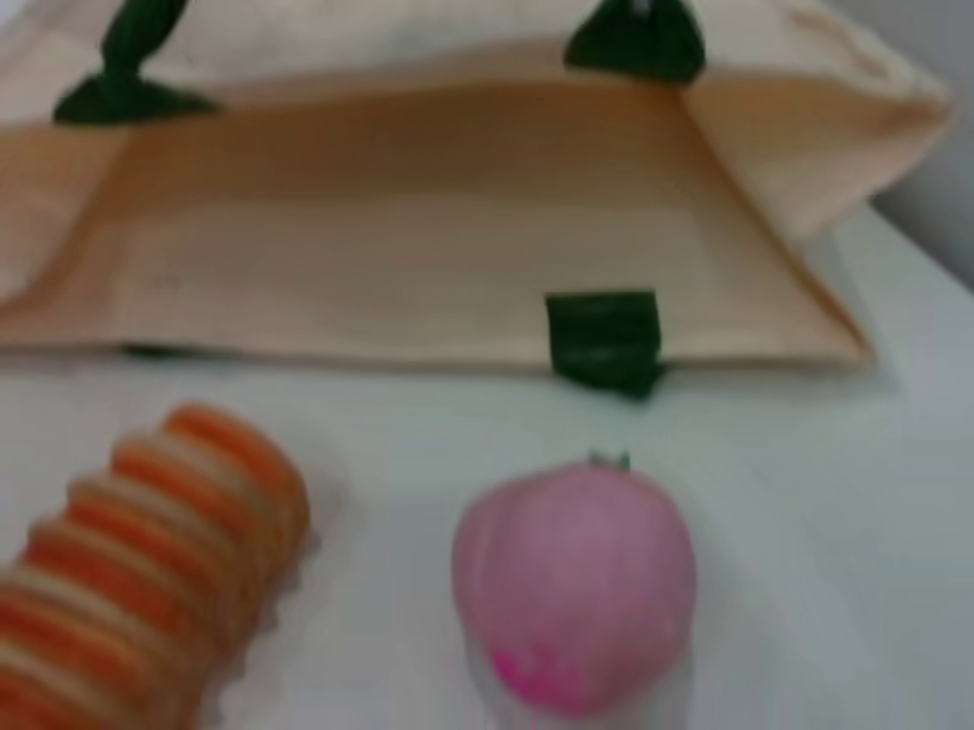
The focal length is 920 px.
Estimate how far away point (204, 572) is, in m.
0.22
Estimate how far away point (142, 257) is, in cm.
32.6
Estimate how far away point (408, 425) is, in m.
0.29
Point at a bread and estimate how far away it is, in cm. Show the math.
Location: (137, 561)
Endpoints: (37, 524), (240, 648)
Span in pixels = sqrt((240 - 37)^2 + (648 - 524)^2) = 238 px
Physical span: about 5.8 cm
Distance from the camera = focal length * physical span / span in pixels = 920 * 5.8 / 238 = 22.4 cm
